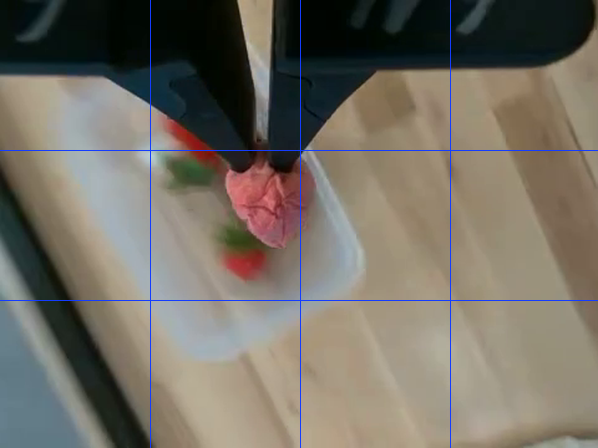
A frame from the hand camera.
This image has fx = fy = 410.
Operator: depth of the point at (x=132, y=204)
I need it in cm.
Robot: 29.6
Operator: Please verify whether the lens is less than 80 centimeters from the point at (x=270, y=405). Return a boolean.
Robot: True
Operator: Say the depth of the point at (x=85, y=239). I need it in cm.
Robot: 30.2
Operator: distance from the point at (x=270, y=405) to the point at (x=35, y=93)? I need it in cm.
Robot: 29.0
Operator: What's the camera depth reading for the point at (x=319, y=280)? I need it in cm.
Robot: 29.7
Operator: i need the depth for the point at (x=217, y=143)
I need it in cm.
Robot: 8.7
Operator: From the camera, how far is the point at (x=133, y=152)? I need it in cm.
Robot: 29.1
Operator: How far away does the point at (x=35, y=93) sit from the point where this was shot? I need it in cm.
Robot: 29.0
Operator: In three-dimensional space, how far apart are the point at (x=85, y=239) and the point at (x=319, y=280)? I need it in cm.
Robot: 17.8
